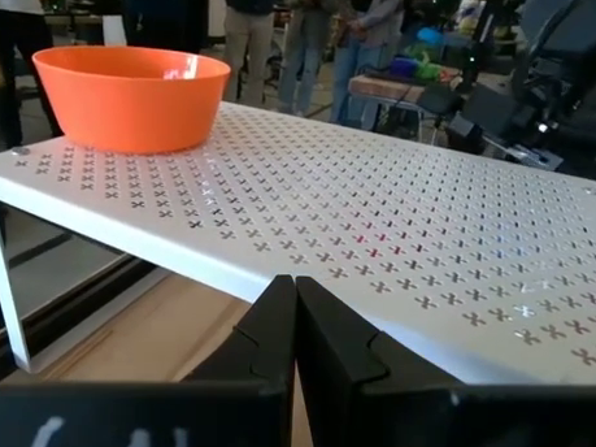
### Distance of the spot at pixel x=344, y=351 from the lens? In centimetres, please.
approximately 6.9 centimetres

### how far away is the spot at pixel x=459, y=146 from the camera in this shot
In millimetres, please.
approximately 417 millimetres

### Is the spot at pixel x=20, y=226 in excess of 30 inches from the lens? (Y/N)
Y

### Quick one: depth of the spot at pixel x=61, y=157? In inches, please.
approximately 9.1 inches

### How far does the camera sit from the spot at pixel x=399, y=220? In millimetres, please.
approximately 213 millimetres

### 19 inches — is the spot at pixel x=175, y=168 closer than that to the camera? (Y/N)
Y

